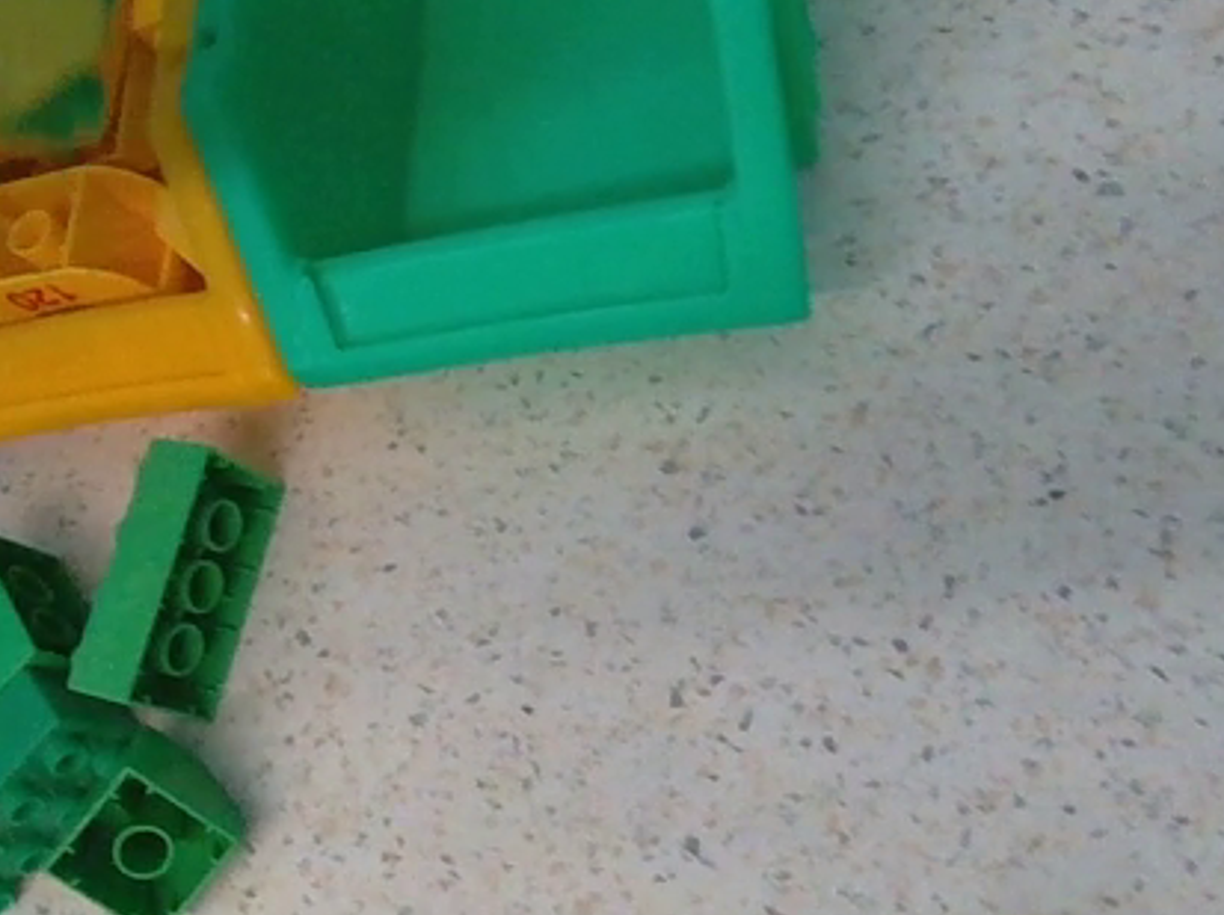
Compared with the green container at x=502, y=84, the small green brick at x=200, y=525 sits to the left in the photo.
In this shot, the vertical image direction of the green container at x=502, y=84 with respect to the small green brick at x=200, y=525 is up.
